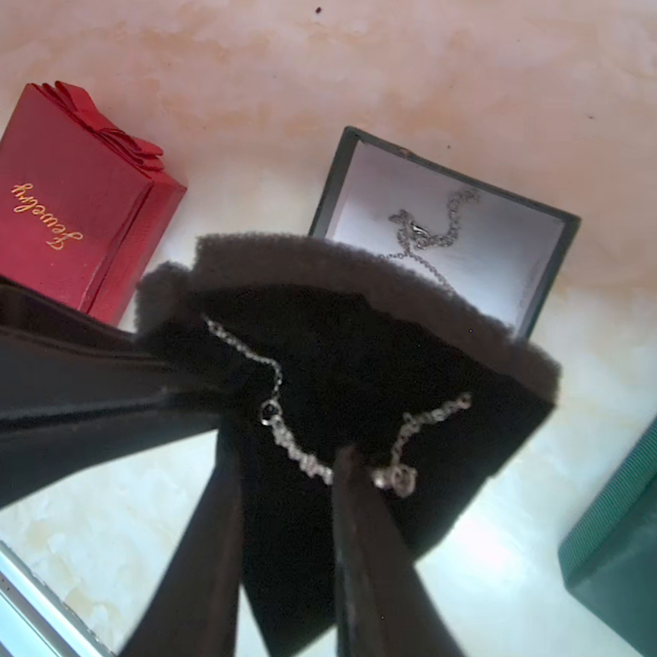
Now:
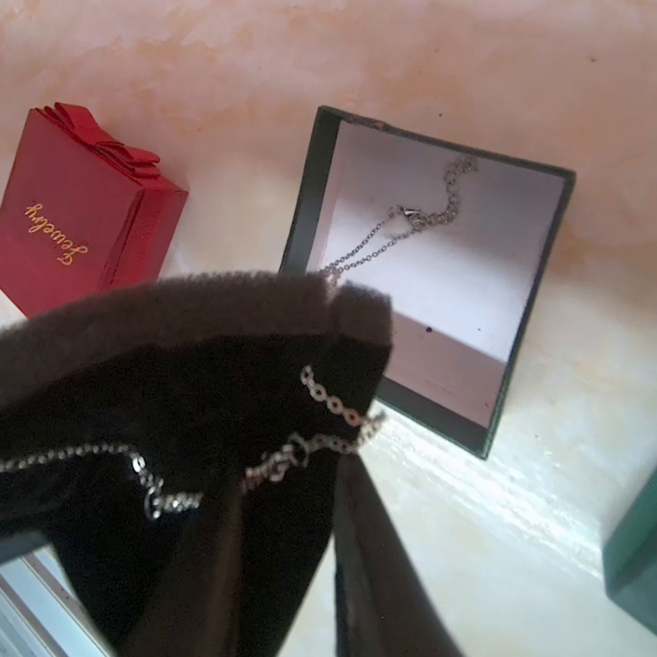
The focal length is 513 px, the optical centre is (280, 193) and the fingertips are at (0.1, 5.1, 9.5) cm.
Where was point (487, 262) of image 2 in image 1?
[482, 287]
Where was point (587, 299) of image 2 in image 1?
[565, 327]
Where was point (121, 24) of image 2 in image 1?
[127, 8]
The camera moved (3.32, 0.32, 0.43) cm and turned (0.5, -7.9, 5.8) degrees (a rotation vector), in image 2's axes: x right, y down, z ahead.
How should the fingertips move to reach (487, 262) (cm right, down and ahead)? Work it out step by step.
In image 1: (482, 287)
Lens distortion: small
With the camera's turn undone = (482, 287) rotated by (-0.5, 7.9, -5.8) degrees = (579, 272)
Disparity in x = 579 - 487 = 92 px
Pixels from centre = 579 - 280 = 299 px
Depth = (focal length * move right - pixels from centre * move ahead) / disparity = (513 * 3.32 - 299 * 0.43) / 92 = (1703.16 - 128.57) / 92 = 1574.59 / 92 = 17.1 cm
Right of the camera = (x - centre x) * depth / focal length = (487 - 280) * 17.1 / 513 = 6.9 cm
Down from the camera = (y - centre y) * depth / focal length = (262 - 193) * 17.1 / 513 = 2.3 cm
From the fingertips = (right, down, depth) - fingertips = (6.9, 2.3, 17.1) - (0.1, 5.1, 9.5) = (6.8, -2.8, 7.6) cm
Is that point where the fingertips would close? no
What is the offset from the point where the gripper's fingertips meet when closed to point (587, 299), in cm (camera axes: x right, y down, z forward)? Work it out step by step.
In image 1: (565, 327)
Lens distortion: small
With the camera's turn undone = (565, 327) rotated by (-0.5, 7.9, -5.8) degrees = (681, 309)
Disparity in x = 681 - 587 = 94 px
Pixels from centre = 681 - 280 = 401 px
Depth = (focal length * move right - pixels from centre * move ahead) / disparity = (513 * 3.32 - 401 * 0.43) / 94 = (1703.16 - 172.43) / 94 = 1530.73 / 94 = 16.3 cm
Right of the camera ~ 9.7 cm
Down from the camera ~ 3.1 cm
From the fingertips = (right, down, depth) - fingertips = (9.7, 3.1, 16.3) - (0.1, 5.1, 9.5) = (9.6, -2.0, 6.8) cm
Is that point where the fingertips would close? no
